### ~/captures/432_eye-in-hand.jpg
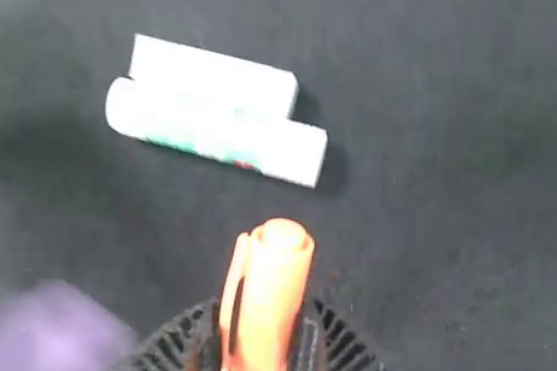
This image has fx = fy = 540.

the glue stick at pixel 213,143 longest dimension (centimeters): 9
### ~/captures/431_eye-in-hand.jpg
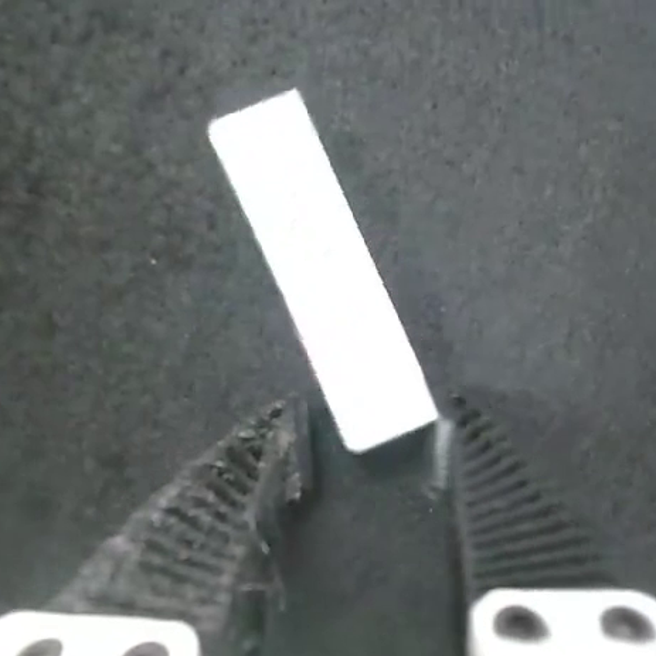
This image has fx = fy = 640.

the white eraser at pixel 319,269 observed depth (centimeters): 14
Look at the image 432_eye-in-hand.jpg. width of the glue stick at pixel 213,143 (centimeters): 2
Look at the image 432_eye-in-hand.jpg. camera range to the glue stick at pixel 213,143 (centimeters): 22
